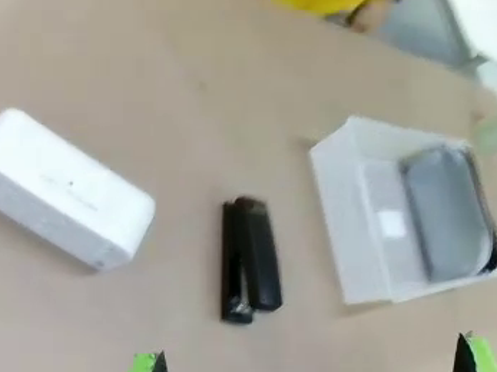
Q1. The black stapler at column 249, row 258 — how wide is it in reality?
A1. 5.2 centimeters, roughly.

Q2. how long is the thing, the black stapler at column 249, row 258
A2. Best guess, 11.9 centimeters.

Q3. Compute the depth of the basket at column 331, row 201 in camera coordinates.
A3. 60.0 centimeters from the camera.

